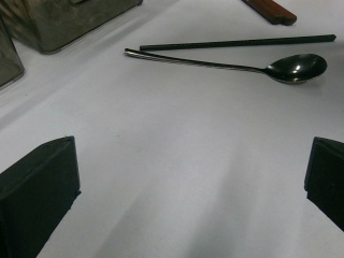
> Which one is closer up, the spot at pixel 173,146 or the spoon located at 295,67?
the spot at pixel 173,146
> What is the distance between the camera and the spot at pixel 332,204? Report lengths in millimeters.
68 mm
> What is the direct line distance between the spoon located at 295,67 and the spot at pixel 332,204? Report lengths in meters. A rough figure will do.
0.18 m
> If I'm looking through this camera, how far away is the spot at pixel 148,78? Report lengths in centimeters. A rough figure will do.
20 cm
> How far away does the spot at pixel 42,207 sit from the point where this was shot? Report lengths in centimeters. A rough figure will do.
7 cm
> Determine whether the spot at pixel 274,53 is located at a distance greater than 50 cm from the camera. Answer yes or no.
no
